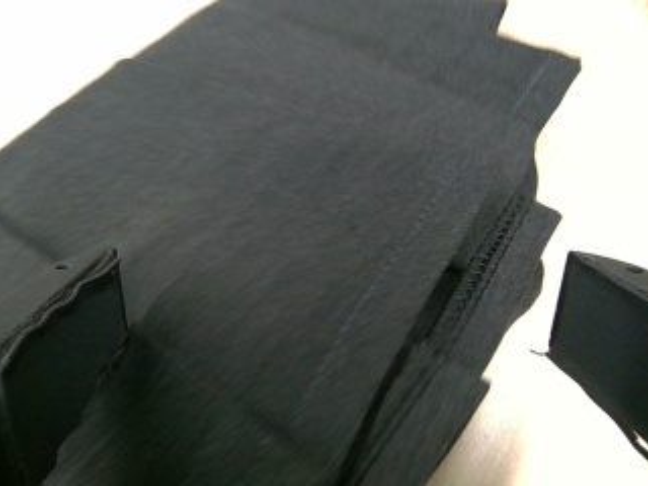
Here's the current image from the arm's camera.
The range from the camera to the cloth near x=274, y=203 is 15.2 centimeters.
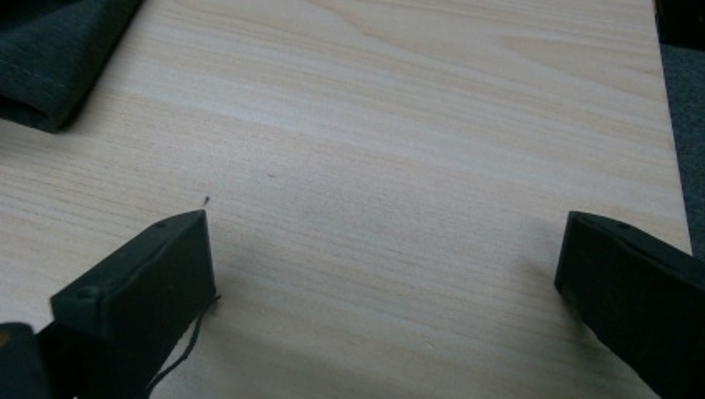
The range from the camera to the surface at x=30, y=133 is 12.5 centimeters.
